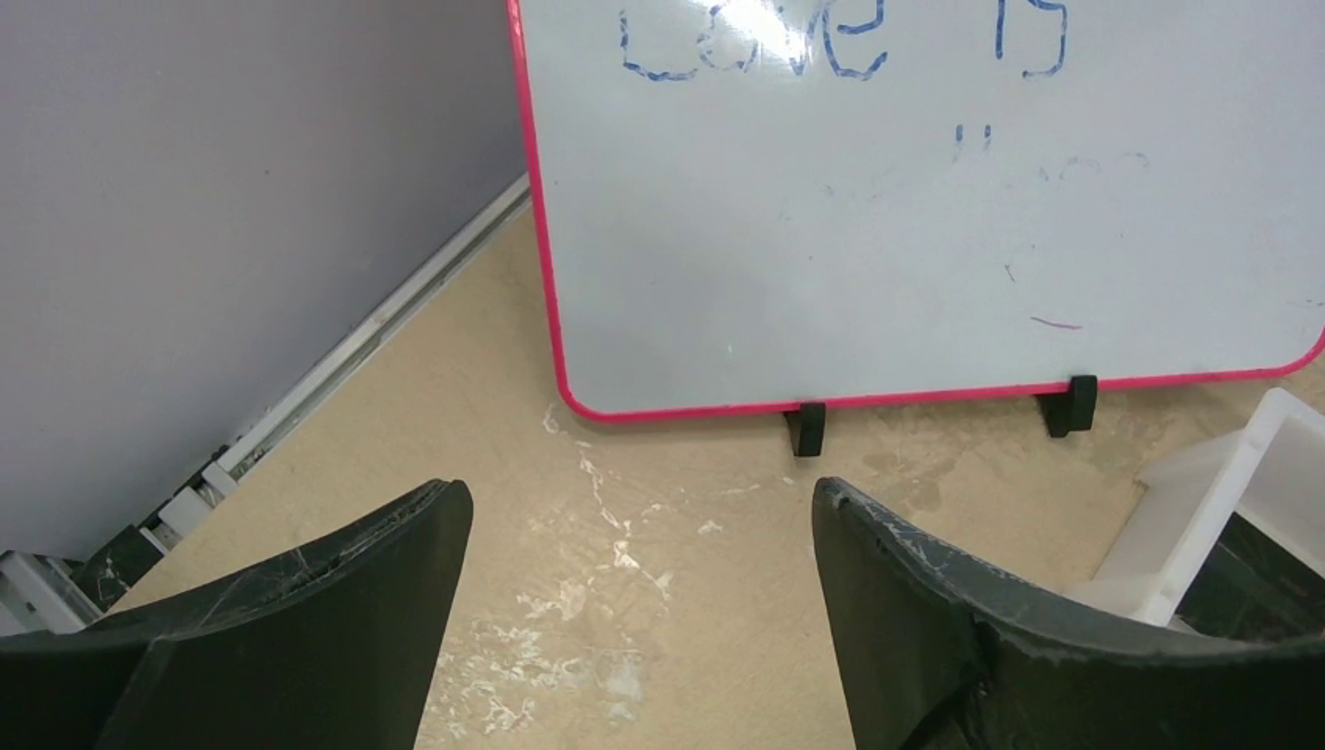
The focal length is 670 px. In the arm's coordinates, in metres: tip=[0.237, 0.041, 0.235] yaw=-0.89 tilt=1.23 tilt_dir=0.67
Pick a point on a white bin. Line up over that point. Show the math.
White bin: pixel (1199, 477)
Going straight down, the gripper lands at: (643, 591)
Gap right in the picture ≈ 0.269 m
Gap up in the picture ≈ 0.049 m
Picture right, in the arm's axes = (cos(yaw), sin(yaw)) = (cos(-0.89), sin(-0.89)) = (0.629, -0.777)
Picture up, in the arm's axes = (-sin(yaw), cos(yaw)) = (0.777, 0.629)
Move = gap right × picture right + gap up × picture up = 0.269 × (0.629, -0.777) + 0.049 × (0.777, 0.629) = (0.207, -0.178) m
Target = tip + move = (0.237, 0.041) + (0.207, -0.178) = (0.444, -0.137) m
Distance to move = √(0.207² + (-0.178)²) = 0.273 m
Lined up before the move (within 0.02 m)? 0.273 ≥ 0.02, so no
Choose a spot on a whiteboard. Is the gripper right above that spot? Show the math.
Whiteboard: pixel (899, 199)
Going straight down, the gripper lands at: (643, 591)
Gap right in the picture ≈ 0.120 m
Gap up in the picture ≈ 0.172 m
Picture right, in the arm's axes = (cos(yaw), sin(yaw)) = (cos(-0.89), sin(-0.89)) = (0.629, -0.777)
Picture up, in the arm's axes = (-sin(yaw), cos(yaw)) = (0.777, 0.629)
Move = gap right × picture right + gap up × picture up = 0.120 × (0.629, -0.777) + 0.172 × (0.777, 0.629) = (0.209, 0.015) m
Target = tip + move = (0.237, 0.041) + (0.209, 0.015) = (0.446, 0.056) m
Distance to move = √(0.209² + 0.015²) = 0.210 m
Lined up (within 0.02 m)? 0.210 ≥ 0.02, so no
